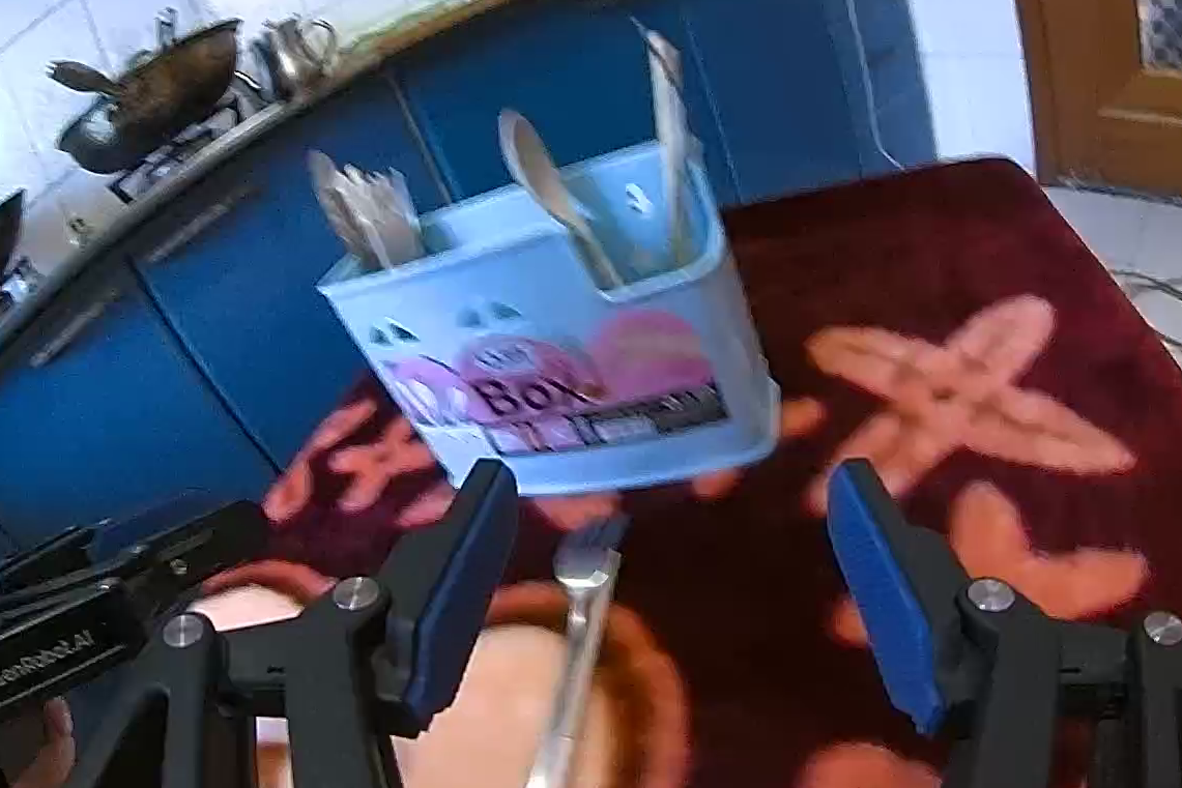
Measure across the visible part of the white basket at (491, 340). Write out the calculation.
Actual size ≈ 15.7 cm
Opposite edges: (498, 191), (598, 489)
Size in the image = sqrt((598 - 498)^2 + (489 - 191)^2) = 314 px
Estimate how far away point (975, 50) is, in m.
1.347
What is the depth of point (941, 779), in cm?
14.0
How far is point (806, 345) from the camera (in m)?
0.351
